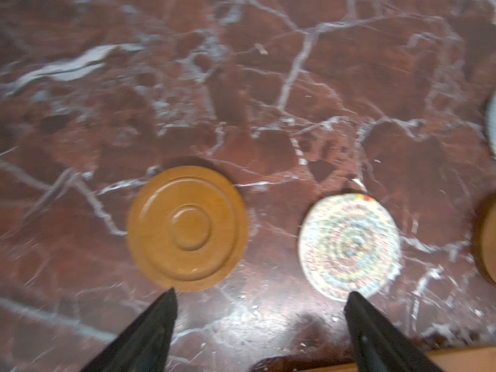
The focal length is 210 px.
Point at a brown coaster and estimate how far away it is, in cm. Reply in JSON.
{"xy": [188, 222], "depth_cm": 19.7}
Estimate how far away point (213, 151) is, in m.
0.204
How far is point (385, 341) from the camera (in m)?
0.065
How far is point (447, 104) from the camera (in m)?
0.231
